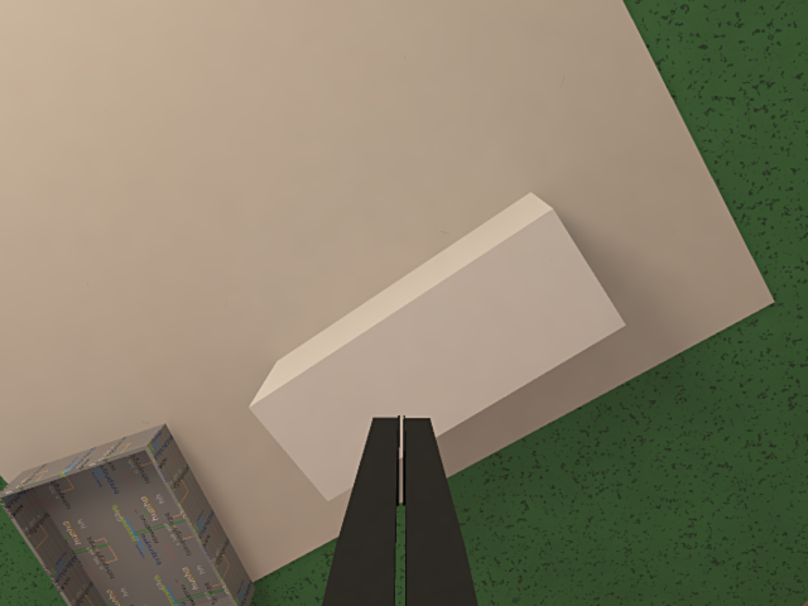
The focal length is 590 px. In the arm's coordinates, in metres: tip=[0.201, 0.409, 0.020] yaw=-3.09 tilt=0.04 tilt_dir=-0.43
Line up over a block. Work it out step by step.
Block: pixel (438, 342)
Spot straight below the gripper: (410, 335)
Error right in the picture ~ 0.013 m
Error up in the picture ~ -0.003 m
Picture right, in the arm's axes = (cos(yaw), sin(yaw)) = (cos(-3.09), sin(-3.09)) = (-0.999, -0.052)
Picture up, in the arm's axes = (-sin(yaw), cos(yaw)) = (0.052, -0.999)
Move = error right * picture right + error up * picture up = 0.013 * (-0.999, -0.052) + (-0.003) * (0.052, -0.999) = (-0.013, 0.002) m
New position = tip + move = (0.201, 0.409) + (-0.013, 0.002) = (0.188, 0.411) m
Distance to move = sqrt((-0.013)**2 + 0.002**2) = 0.013 m
Already lined up (within 0.02 m)? 0.013 < 0.02, so yes
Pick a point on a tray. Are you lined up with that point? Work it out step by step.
Tray: pixel (126, 528)
Spot straight below the gripper: (410, 335)
Error right in the picture ~ -0.171 m
Error up in the picture ~ -0.147 m
Picture right, in the arm's axes = (cos(yaw), sin(yaw)) = (cos(-3.09), sin(-3.09)) = (-0.999, -0.052)
Picture up, in the arm's axes = (-sin(yaw), cos(yaw)) = (0.052, -0.999)
Move = error right * picture right + error up * picture up = -0.171 * (-0.999, -0.052) + (-0.147) * (0.052, -0.999) = (0.163, 0.156) m
New position = tip + move = (0.201, 0.409) + (0.163, 0.156) = (0.364, 0.565) m
Distance to move = sqrt(0.163**2 + 0.156**2) = 0.226 m
Lined up (within 0.02 m)? 0.226 >= 0.02, so no
